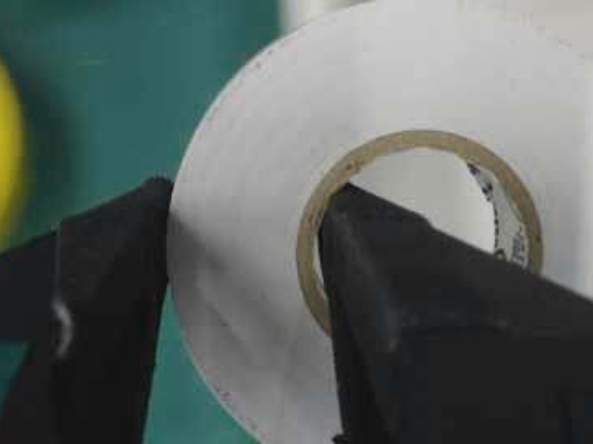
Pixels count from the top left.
What depth would a depth sensor at the camera report for point [399, 371]? (Unit: mm) A rough figure will do. 92
What's the z-distance of point [211, 266] from the camera? (Unit: mm) A rough figure will do. 139
What's nearer the camera in this picture, point [8, 131] or point [214, 131]? point [214, 131]
Depth of point [113, 87] from the viewer? (Unit: mm) A rough figure will do. 255
How far does point [131, 177] lie from the point of view of this shot? (Unit: mm) A rough figure will do. 250
What's the camera's distance to point [116, 374]? (Unit: mm) A rough figure will do. 123
So how far is point [214, 131] from point [8, 131]? (Unit: mm) A rough figure will do. 112
